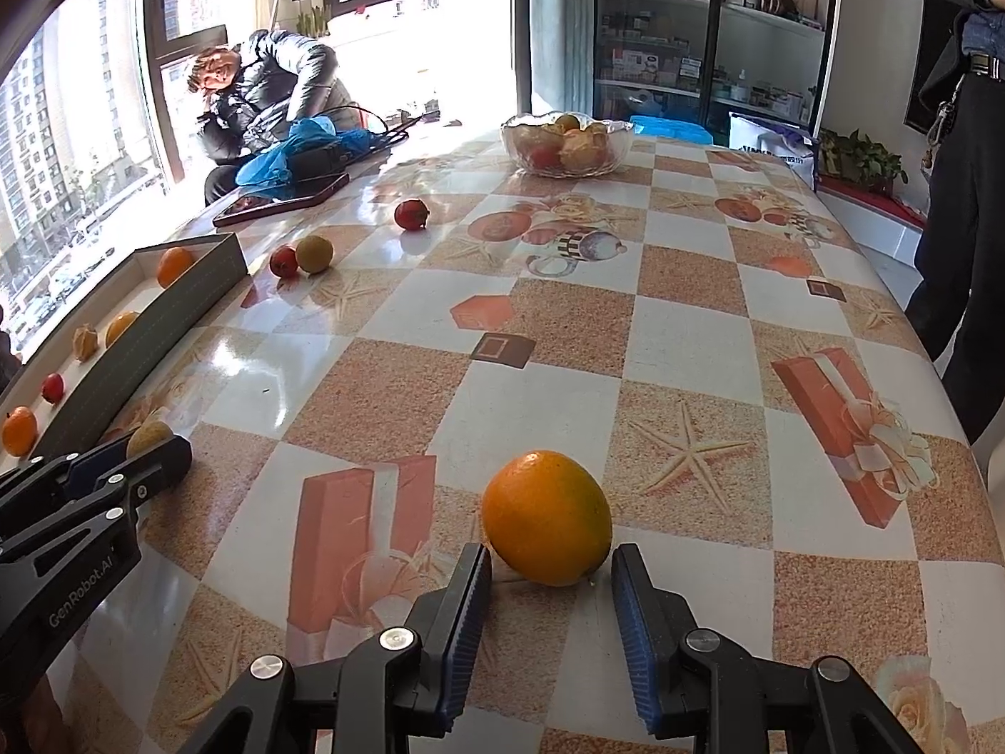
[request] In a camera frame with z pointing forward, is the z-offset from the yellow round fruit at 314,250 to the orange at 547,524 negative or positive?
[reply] negative
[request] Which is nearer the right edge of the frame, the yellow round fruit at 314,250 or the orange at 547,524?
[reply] the orange
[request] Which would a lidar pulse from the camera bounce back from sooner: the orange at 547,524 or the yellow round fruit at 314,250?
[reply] the orange
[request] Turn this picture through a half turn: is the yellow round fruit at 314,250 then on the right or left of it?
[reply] right
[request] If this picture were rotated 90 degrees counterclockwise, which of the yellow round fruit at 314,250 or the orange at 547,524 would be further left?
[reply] the yellow round fruit
